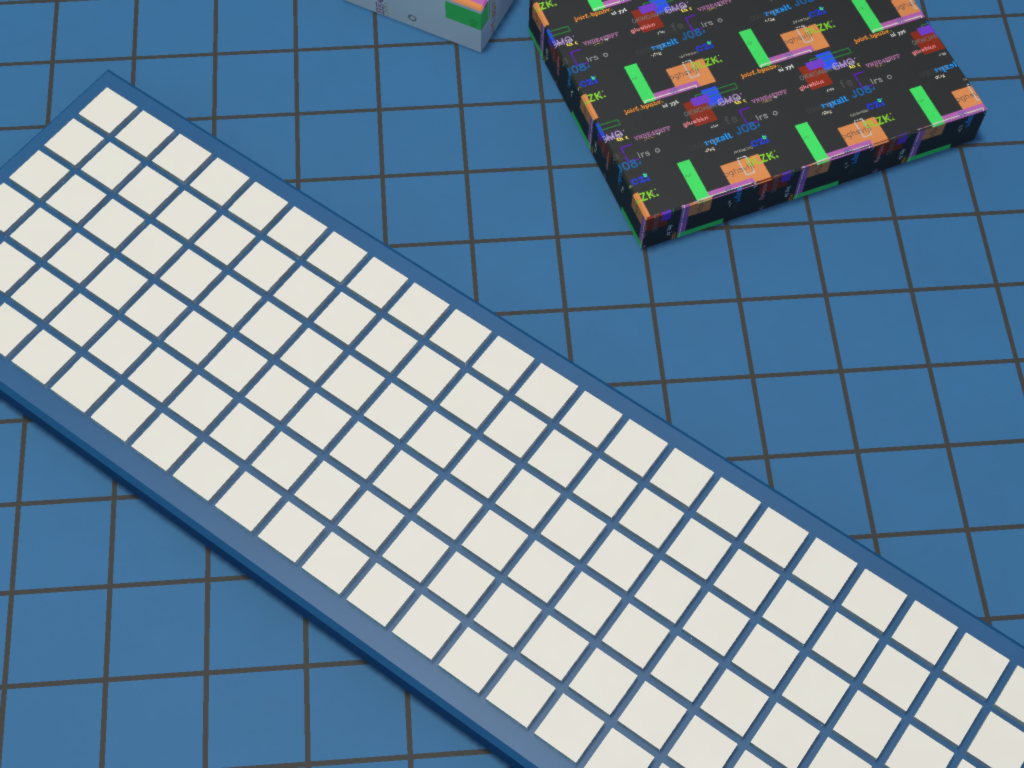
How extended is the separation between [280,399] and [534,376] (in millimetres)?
90

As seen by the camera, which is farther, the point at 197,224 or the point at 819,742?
the point at 197,224

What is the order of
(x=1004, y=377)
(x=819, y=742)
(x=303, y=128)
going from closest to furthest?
(x=819, y=742), (x=1004, y=377), (x=303, y=128)

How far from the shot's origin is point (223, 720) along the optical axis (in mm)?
522

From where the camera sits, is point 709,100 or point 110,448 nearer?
point 110,448

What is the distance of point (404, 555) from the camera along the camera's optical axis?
53.2cm

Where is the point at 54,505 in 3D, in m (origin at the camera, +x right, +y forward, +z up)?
(-0.160, 0.557, -0.043)

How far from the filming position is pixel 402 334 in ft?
1.881

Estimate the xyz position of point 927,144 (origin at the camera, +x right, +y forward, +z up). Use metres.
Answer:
(0.164, 0.628, 0.094)

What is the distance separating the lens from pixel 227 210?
601 millimetres

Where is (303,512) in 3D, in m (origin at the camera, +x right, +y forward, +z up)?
(-0.071, 0.539, -0.043)

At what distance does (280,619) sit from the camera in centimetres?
53.9

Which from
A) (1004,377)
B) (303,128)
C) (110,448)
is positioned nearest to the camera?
(110,448)

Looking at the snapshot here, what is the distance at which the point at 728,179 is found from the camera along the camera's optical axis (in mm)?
604

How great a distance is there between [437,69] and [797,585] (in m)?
0.263

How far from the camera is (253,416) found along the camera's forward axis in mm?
556

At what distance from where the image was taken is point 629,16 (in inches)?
25.26

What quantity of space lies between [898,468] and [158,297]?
0.274 meters

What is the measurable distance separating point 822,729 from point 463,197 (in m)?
0.246

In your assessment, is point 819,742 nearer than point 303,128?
Yes

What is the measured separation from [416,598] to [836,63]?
0.275 meters

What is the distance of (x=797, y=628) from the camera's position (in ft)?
1.714

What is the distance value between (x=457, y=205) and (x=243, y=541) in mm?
164
